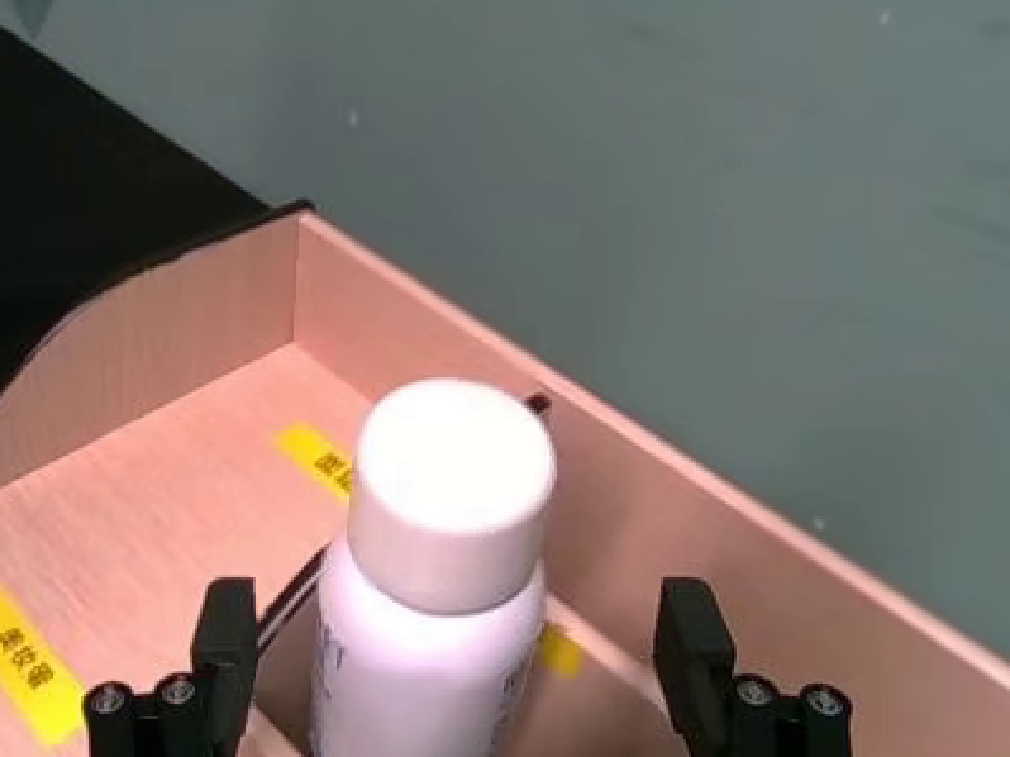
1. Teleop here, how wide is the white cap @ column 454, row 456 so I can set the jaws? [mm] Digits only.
32
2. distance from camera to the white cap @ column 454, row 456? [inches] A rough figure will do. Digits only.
7
